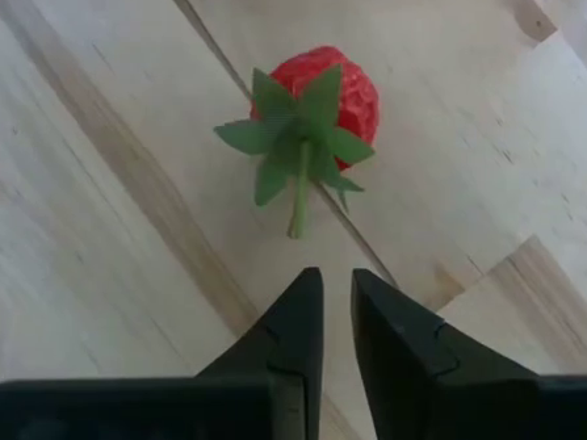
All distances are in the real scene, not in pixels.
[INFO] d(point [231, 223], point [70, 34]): 2.9 in
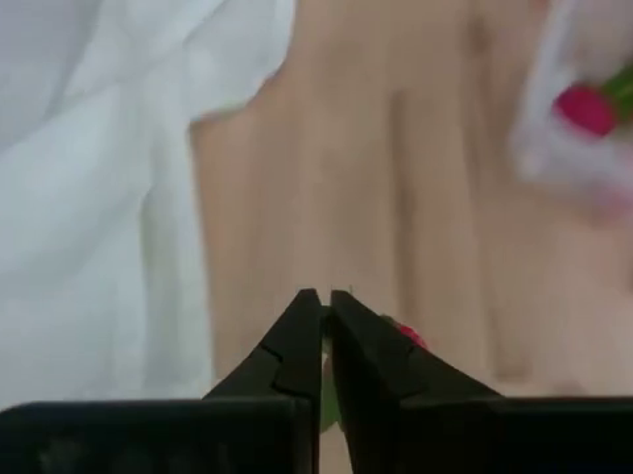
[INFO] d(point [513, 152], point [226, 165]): 6.2 in
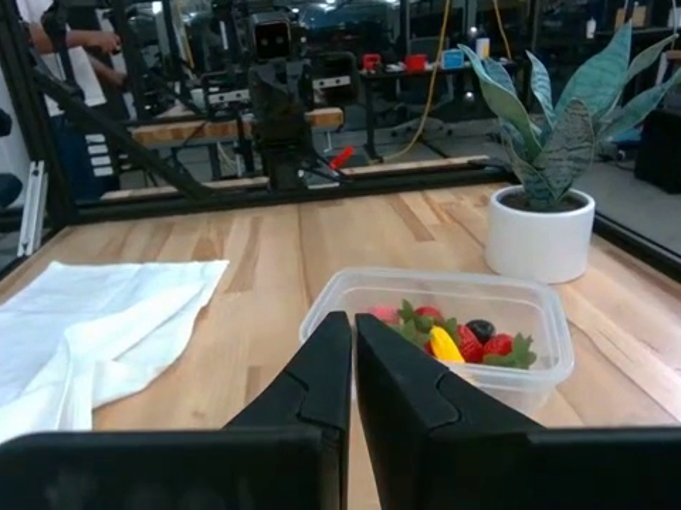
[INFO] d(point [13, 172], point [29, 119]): 100.4 in
